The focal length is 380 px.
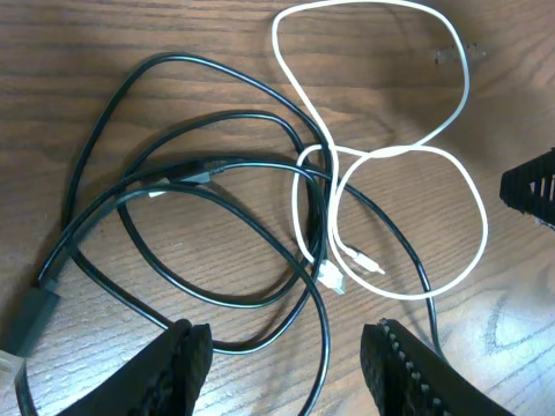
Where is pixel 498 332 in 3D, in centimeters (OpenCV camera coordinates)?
(19.6, 11.0, 32.4)

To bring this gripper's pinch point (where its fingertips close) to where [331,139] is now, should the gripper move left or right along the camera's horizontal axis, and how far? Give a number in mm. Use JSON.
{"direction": "right", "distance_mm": 35}

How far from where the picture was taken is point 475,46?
1.189 feet

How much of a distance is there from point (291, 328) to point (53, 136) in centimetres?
17.0

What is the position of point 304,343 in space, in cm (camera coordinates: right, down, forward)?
(1.7, 8.6, 23.6)

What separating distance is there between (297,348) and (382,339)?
6.50 inches

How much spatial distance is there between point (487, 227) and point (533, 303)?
0.098m

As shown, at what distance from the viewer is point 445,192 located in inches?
12.40

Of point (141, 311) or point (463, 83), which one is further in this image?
point (463, 83)

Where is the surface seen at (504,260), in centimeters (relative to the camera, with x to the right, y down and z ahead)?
(21.1, 4.9, 34.0)

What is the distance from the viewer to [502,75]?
0.378 m

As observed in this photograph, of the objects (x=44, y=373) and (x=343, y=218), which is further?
(x=343, y=218)

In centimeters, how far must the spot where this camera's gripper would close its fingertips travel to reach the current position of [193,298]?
12.5

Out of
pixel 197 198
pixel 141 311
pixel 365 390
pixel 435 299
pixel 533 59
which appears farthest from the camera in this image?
pixel 533 59

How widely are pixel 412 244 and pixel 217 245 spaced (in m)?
0.156

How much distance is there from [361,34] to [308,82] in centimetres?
7.3

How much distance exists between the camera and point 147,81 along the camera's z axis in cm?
21.3

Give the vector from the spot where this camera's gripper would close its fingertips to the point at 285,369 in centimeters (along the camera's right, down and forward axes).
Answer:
(0.3, 6.5, 13.3)

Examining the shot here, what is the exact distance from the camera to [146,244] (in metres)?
0.202

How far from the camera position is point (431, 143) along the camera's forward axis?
31.5cm

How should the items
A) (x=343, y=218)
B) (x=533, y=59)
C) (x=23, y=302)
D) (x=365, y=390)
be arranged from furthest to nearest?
(x=533, y=59)
(x=343, y=218)
(x=23, y=302)
(x=365, y=390)

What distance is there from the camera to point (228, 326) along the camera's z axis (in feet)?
0.710

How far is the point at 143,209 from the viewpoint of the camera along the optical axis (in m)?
0.203

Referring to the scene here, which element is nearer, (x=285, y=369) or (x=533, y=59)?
(x=285, y=369)

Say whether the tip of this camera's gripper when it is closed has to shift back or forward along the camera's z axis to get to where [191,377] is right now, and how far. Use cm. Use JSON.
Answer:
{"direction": "back", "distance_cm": 2.9}

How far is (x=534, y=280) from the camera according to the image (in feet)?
1.176

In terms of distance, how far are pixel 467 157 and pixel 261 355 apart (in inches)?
9.90
